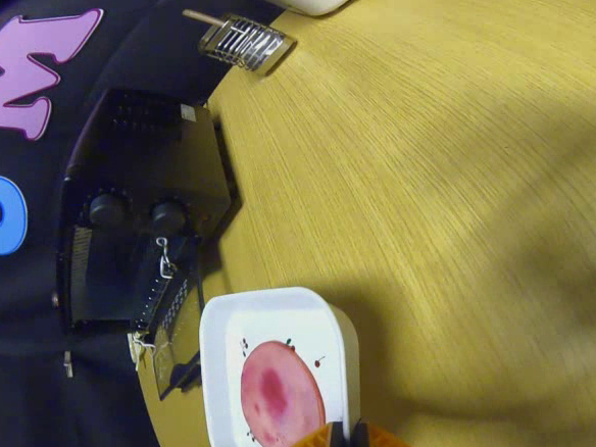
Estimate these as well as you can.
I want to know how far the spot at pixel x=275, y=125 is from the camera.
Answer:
Somewhere near 0.355 m.
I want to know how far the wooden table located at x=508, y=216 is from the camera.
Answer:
Somewhere near 0.170 m.
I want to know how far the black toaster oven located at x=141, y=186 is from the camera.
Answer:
Somewhere near 0.310 m.
